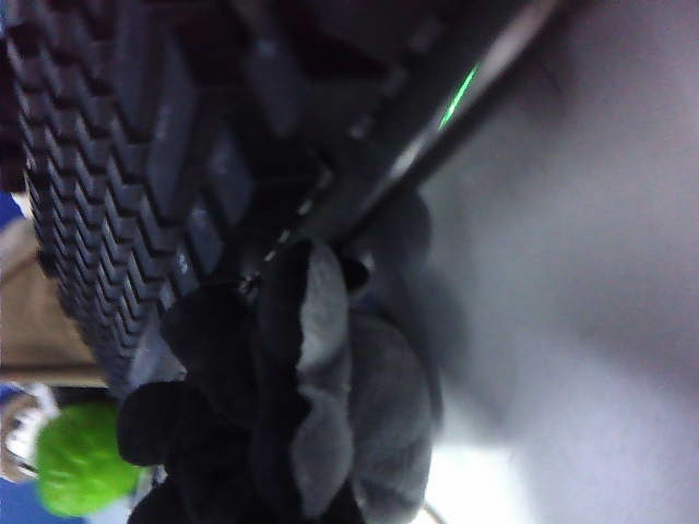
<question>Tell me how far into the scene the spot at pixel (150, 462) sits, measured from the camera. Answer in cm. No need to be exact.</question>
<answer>Approx. 13 cm</answer>
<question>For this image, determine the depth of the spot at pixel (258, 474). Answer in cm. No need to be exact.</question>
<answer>Approx. 8 cm</answer>
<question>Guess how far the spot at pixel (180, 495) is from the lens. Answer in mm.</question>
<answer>Approx. 110 mm</answer>
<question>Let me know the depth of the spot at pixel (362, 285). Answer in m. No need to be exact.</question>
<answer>Approx. 0.12 m</answer>
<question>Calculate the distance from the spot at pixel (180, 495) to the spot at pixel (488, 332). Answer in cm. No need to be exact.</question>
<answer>Approx. 8 cm</answer>
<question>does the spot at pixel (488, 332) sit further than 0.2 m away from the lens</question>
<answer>No</answer>
